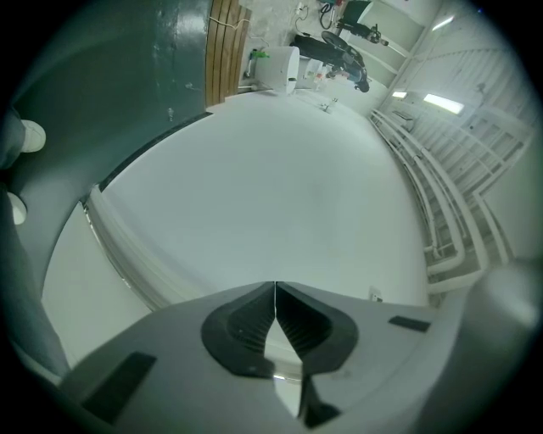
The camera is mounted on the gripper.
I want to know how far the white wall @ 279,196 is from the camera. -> 0.586 metres
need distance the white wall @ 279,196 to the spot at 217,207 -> 0.276 metres
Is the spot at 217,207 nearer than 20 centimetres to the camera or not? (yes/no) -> no
